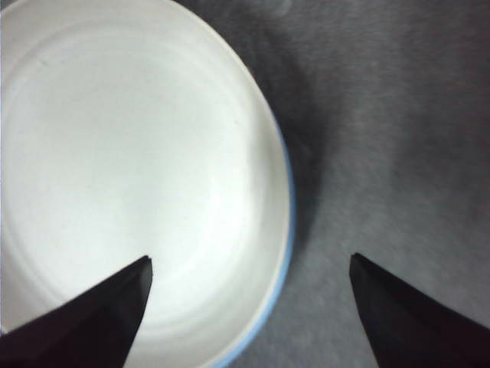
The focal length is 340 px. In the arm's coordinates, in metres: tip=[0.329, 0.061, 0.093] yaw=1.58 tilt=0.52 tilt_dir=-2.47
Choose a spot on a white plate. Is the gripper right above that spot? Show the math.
White plate: pixel (143, 147)
Spot straight below the gripper: (281, 249)
Error right in the image ~ -0.086 m
Error up in the image ~ 0.052 m
Image right, in the arm's axes = (cos(yaw), sin(yaw)) = (cos(1.58), sin(1.58)) = (-0.009, 1.000)
Image up, in the arm's axes = (-sin(yaw), cos(yaw)) = (-1.000, -0.009)
Move = error right * image right + error up * image up = -0.086 * (-0.009, 1.000) + 0.052 * (-1.000, -0.009) = (-0.051, -0.086) m
New position = tip + move = (0.329, 0.061) + (-0.051, -0.086) = (0.278, -0.025) m
Length of the move = sqrt((-0.051)**2 + (-0.086)**2) = 0.100 m
Lined up (within 0.02 m)? 0.100 >= 0.02, so no
